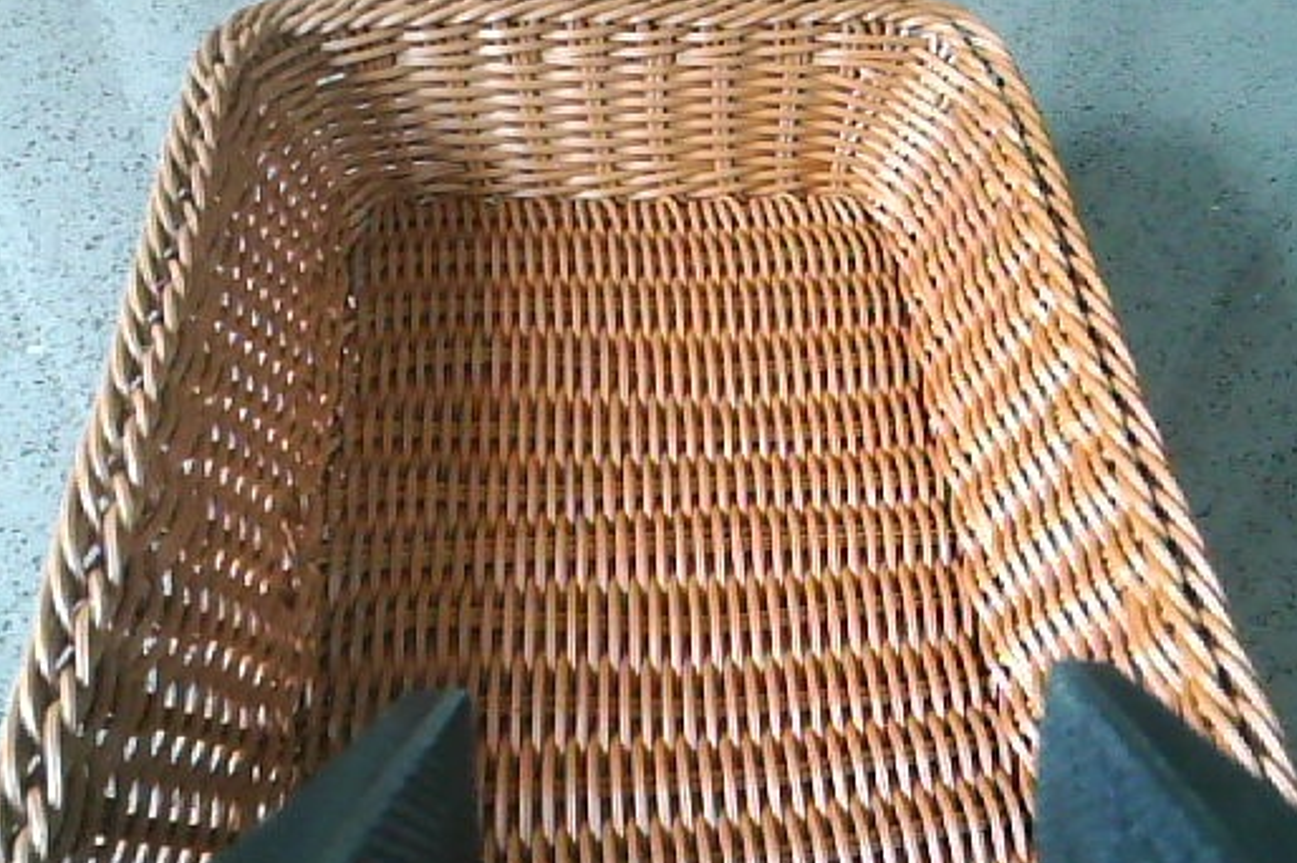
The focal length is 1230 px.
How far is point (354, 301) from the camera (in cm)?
37.8
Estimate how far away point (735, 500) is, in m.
0.346
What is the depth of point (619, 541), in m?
0.333
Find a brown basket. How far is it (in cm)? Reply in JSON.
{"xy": [614, 41], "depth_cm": 39.0}
